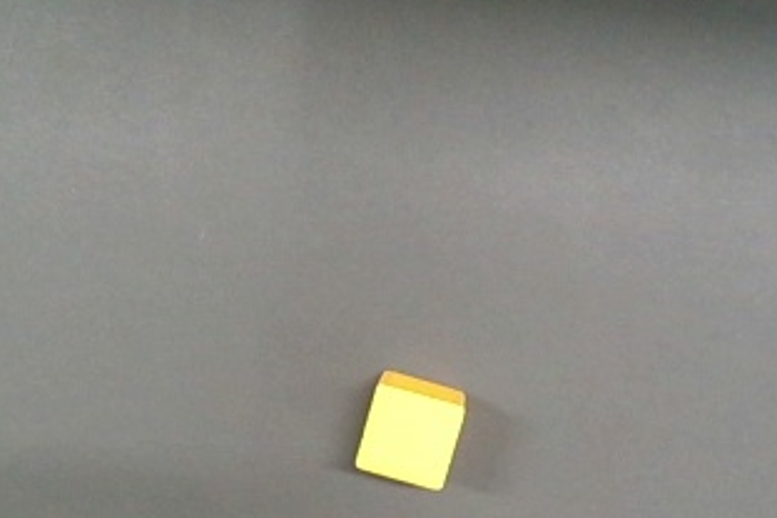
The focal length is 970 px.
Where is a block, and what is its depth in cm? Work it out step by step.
Position in the image: (414, 419)
Opposite edges: (398, 478), (425, 382)
Size in pixels = √((425 - 398)² + (478 - 382)²) = 100 px
Physical size ≈ 5.5 cm
Distance = focal length · physical size / size in pixels = 970 · 5.5 / 100 = 53.4 cm
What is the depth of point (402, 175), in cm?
55.8
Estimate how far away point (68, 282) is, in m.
0.571
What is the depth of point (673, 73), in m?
0.548
